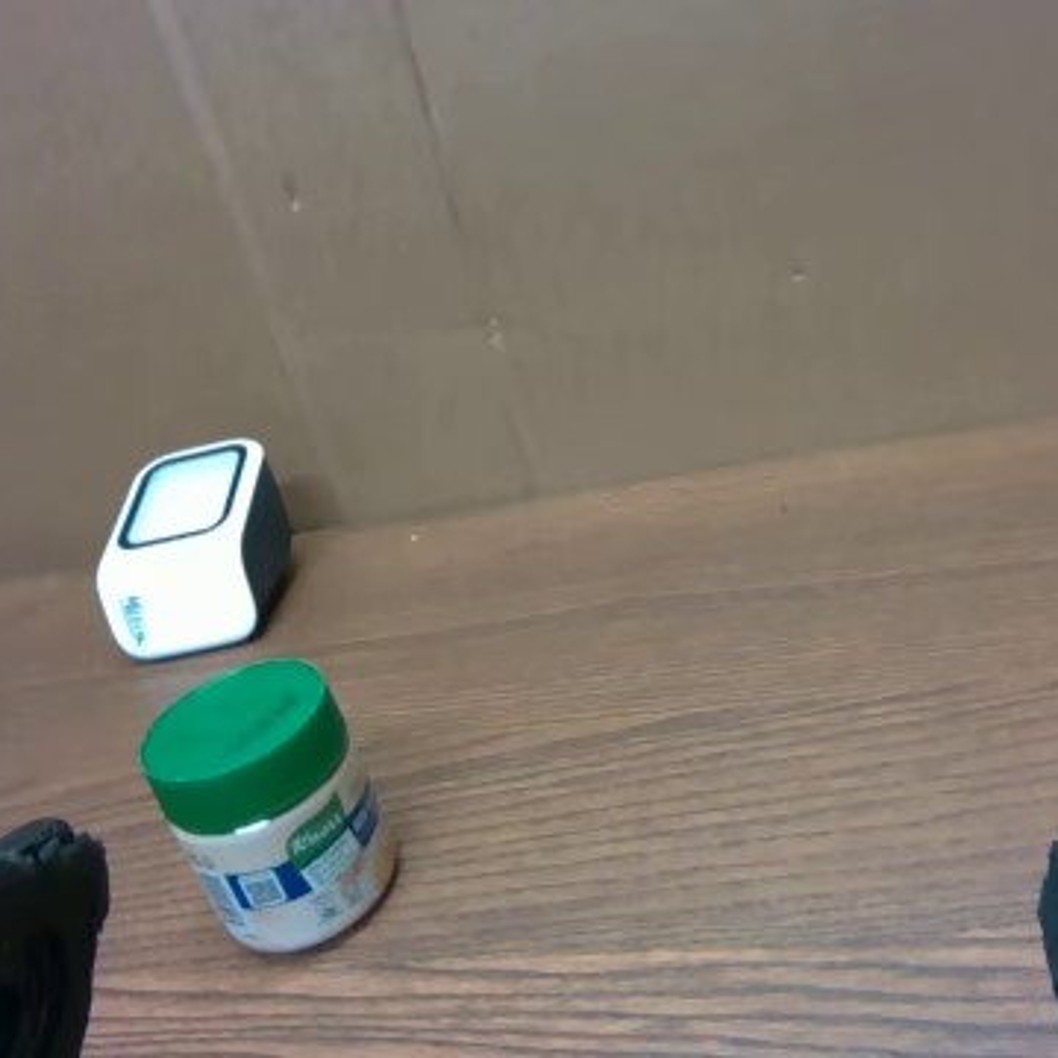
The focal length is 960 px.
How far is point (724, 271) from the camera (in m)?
0.573
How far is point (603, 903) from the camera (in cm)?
32.7
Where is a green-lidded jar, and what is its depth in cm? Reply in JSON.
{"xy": [251, 762], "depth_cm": 30.2}
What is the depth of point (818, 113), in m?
0.526
